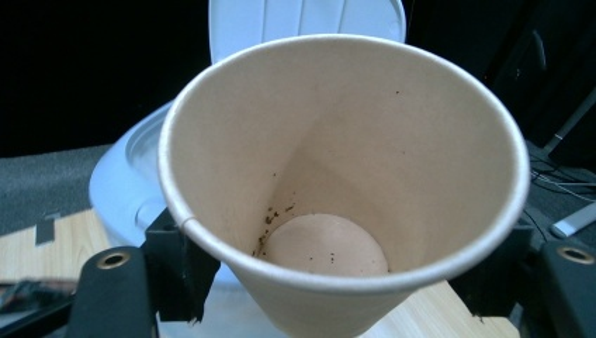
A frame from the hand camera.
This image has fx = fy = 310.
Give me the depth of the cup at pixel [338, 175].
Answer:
Roughly 13.7 centimetres.
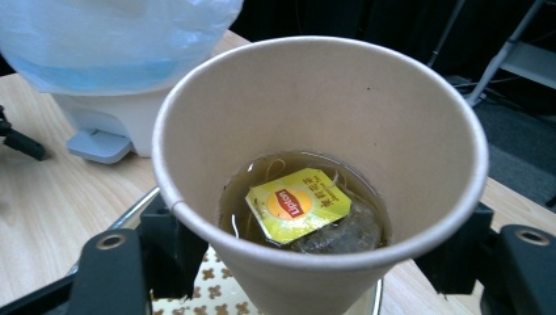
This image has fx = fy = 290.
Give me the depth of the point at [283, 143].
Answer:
Roughly 12.9 centimetres.
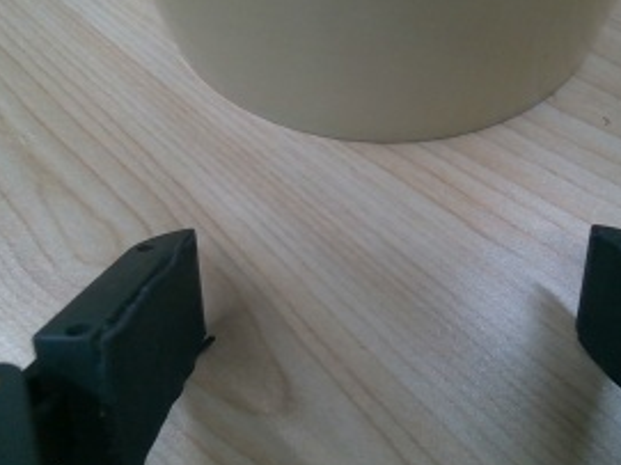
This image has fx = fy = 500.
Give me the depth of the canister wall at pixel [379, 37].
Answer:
Roughly 9.6 centimetres.
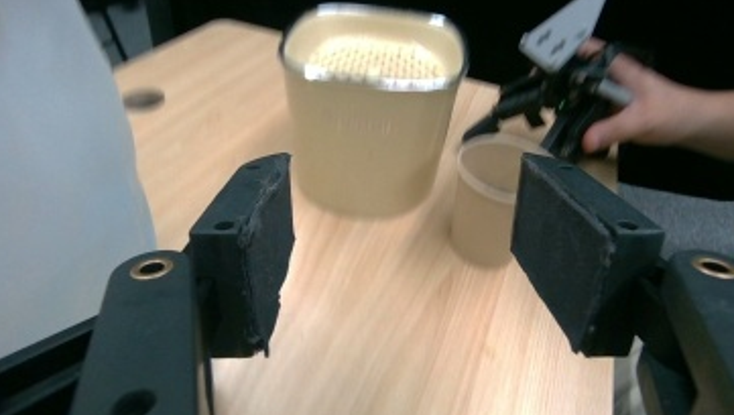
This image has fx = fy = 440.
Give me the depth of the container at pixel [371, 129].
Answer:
Roughly 32.2 centimetres.
